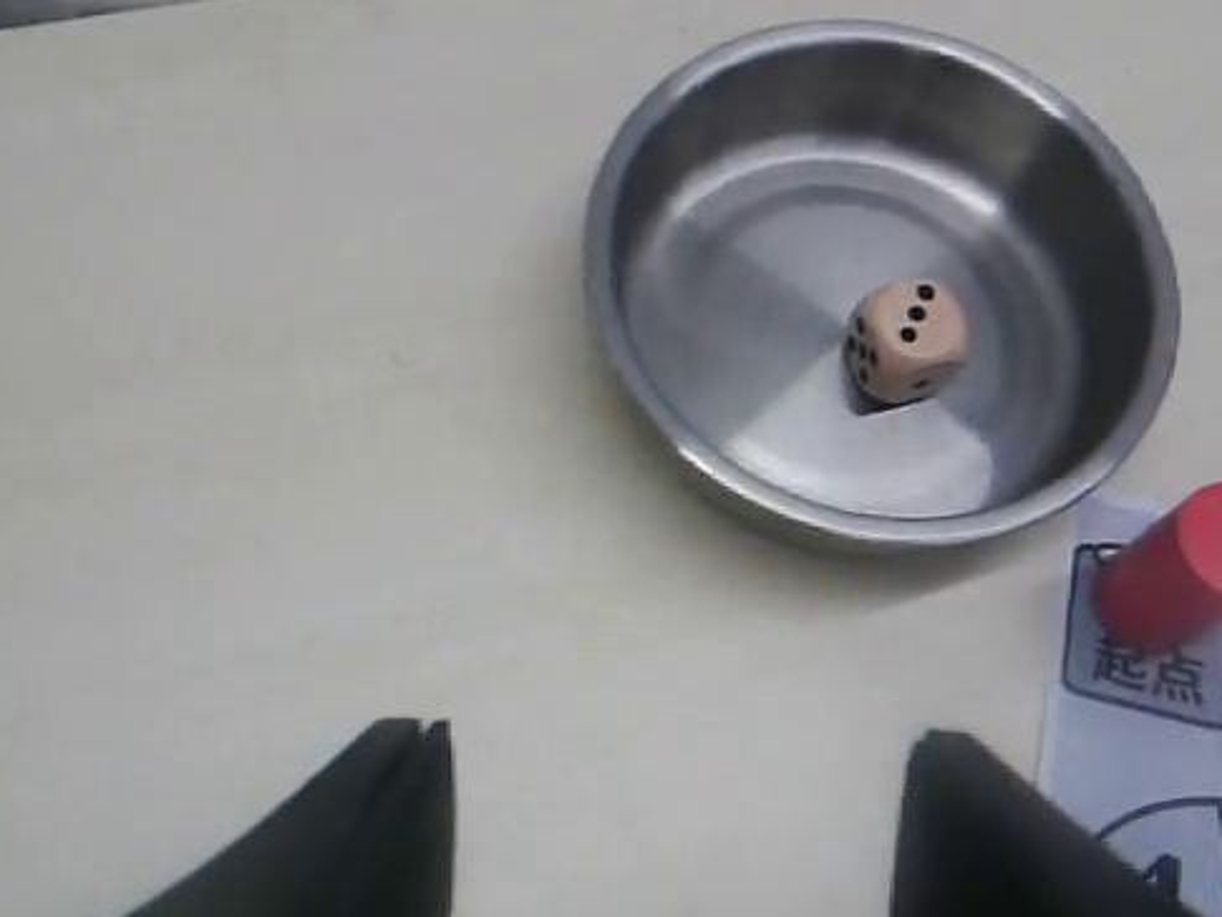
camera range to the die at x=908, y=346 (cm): 37.2
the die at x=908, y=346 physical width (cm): 4.0
